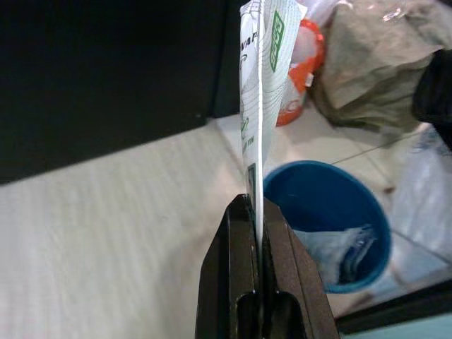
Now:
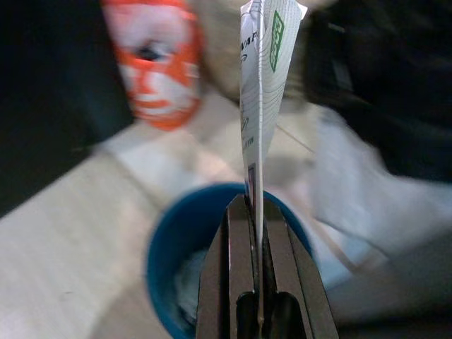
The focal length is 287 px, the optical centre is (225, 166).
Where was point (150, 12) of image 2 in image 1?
hidden
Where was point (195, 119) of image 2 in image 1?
[293, 124]
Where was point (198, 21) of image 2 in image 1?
[324, 42]
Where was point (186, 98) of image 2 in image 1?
[295, 104]
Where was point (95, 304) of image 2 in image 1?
[182, 232]
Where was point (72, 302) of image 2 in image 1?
[166, 224]
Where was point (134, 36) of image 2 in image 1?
hidden
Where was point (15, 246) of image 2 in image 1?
[135, 170]
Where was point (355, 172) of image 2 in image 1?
[440, 193]
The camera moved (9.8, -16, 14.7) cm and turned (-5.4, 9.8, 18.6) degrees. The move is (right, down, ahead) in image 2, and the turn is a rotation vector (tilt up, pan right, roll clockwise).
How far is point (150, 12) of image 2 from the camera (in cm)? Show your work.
Same point in image 1: hidden, so can't triangulate
Estimated depth ≈ 90.7 cm
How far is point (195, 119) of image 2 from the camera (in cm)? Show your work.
Same point in image 1: (293, 124)
Lens distortion: small
Corrected for the turn = (293, 124) rotated by (5.4, -9.8, -18.6) degrees = (223, 86)
Shift in y = 86 - 119 = -33 px
Pixels from centre = 86 - 166 = -80 px
Depth = (focal length × move down - pixels from centre × move ahead) / shift = (287 × (-16) - (-80) × 14.7) / (-33) = (-4592 - (-1176)) / (-33) = -3416 / (-33) = 103.5 cm
